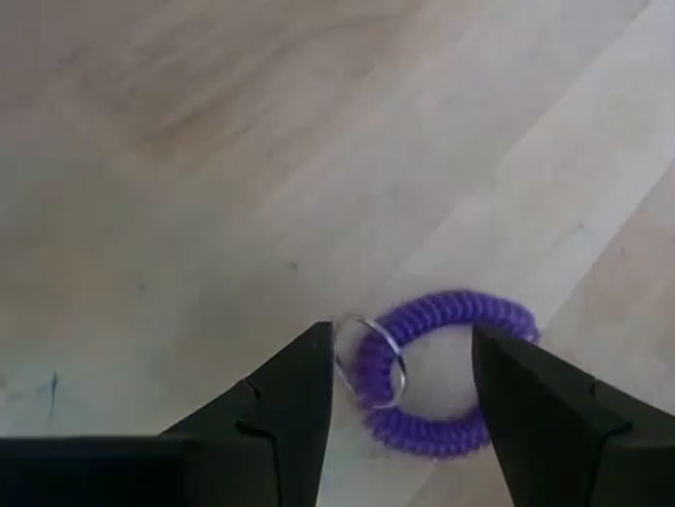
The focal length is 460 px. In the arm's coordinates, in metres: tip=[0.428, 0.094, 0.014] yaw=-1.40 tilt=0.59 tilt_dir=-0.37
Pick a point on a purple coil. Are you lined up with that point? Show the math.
Purple coil: pixel (447, 372)
Going straight down, the gripper lands at: (379, 336)
Offset right in the picture: about 0.021 m
Offset up in the picture: about -0.010 m
Picture right, in the arm's axes = (cos(yaw), sin(yaw)) = (cos(-1.40), sin(-1.40)) = (0.170, -0.985)
Picture up, in the arm's axes = (-sin(yaw), cos(yaw)) = (0.985, 0.170)
Move = offset right * picture right + offset up * picture up = 0.021 * (0.170, -0.985) + (-0.010) * (0.985, 0.170) = (-0.006, -0.022) m
Goal = tip + move = (0.428, 0.094) + (-0.006, -0.022) = (0.422, 0.072) m
Length of the move = sqrt((-0.006)^2 + (-0.022)^2) = 0.023 m
Lined up (within 0.02 m)? 0.023 >= 0.02, so no
